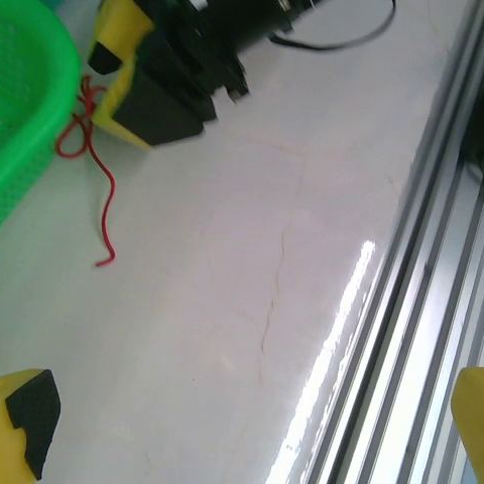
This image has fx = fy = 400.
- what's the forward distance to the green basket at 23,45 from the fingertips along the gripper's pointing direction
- 0.20 m.
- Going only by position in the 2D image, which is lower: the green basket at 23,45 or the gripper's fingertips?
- The gripper's fingertips.
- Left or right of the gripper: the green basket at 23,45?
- Left.
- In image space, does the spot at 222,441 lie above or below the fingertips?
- Below.
